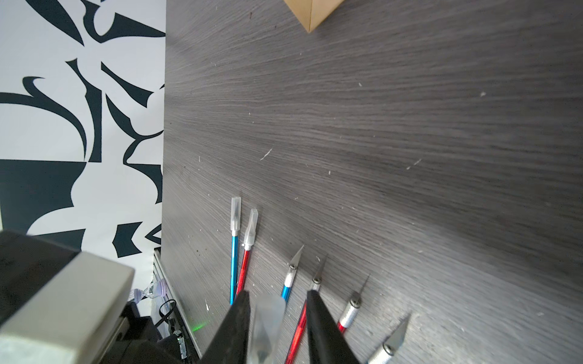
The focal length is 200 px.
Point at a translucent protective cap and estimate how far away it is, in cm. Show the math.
Position in the image: (250, 231)
Endpoints: (247, 250), (254, 208)
Size in pixels = sqrt((254 - 247)^2 + (250 - 208)^2) = 43 px
Actual size: about 5.0 cm
Distance = focal length * actual size / size in pixels = 200 * 5.0 / 43 = 23.3 cm
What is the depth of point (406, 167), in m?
0.126
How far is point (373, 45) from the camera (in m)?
0.137
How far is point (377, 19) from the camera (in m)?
0.134
